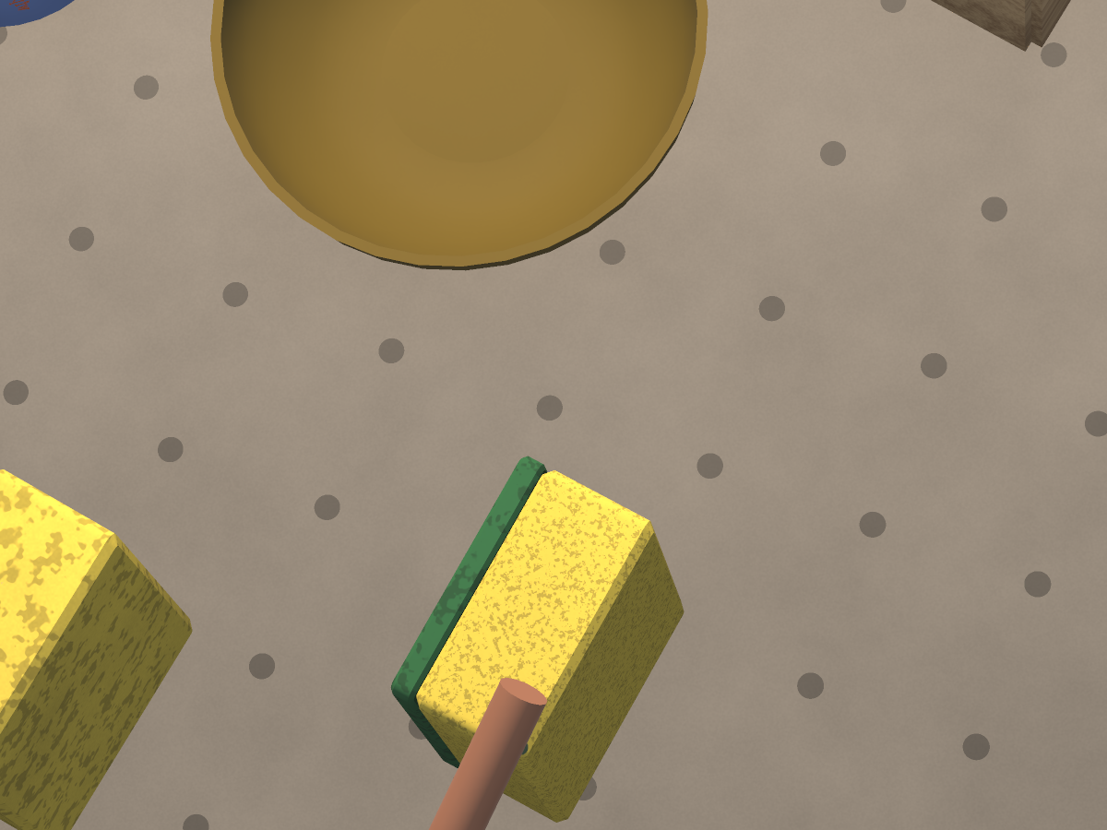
The sponge @ (547, 627) vs the surface at (803, 501): is the first one nearer the camera? (yes/no)
Yes
The surface at (423, 719) vs the surface at (382, 498): is the first one nearer the camera? (yes/no)
Yes
The surface at (101, 657) vs the surface at (455, 120): is the first one nearer the camera? (yes/no)
Yes
depth of the surface at (363, 48)
Round it. Answer in a sentence.
The estimated depth of the surface at (363, 48) from the camera is 1.3 metres.
What depth would a depth sensor at the camera report for the surface at (601, 464)? Round it. Answer in a sentence.
From the lens, the surface at (601, 464) is about 1.3 metres away.
